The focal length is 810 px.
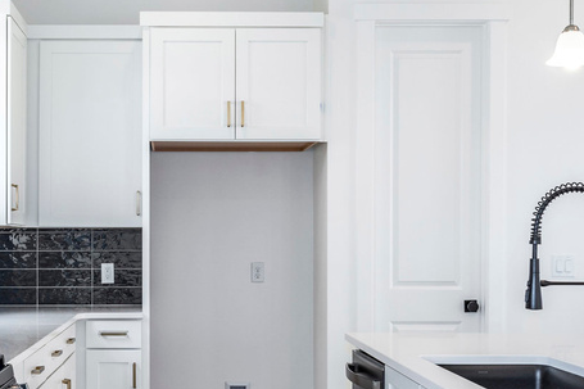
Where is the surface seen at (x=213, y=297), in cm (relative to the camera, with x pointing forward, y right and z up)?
(451, -44, -58)

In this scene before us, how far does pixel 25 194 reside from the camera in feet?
13.0

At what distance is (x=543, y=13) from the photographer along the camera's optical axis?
427 cm

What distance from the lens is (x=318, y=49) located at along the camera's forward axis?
4122mm

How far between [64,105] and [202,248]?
108 centimetres

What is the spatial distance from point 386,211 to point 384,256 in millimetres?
226

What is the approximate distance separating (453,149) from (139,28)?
171cm

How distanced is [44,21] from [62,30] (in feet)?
1.33

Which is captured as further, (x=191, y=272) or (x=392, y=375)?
(x=191, y=272)

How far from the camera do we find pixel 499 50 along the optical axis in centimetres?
421

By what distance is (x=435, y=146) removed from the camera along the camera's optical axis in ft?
13.9

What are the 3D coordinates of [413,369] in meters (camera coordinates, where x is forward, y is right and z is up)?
(2.25, 0.33, -0.48)

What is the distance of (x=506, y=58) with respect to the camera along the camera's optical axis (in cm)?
422

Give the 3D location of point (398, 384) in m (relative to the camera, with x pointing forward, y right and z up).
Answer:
(2.43, 0.31, -0.57)

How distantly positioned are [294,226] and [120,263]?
3.26 ft

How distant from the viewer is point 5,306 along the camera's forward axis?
424cm

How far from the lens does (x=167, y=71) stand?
403 centimetres

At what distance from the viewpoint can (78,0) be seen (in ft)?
14.7

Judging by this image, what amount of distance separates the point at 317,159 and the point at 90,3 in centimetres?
152

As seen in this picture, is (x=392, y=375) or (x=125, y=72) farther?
(x=125, y=72)
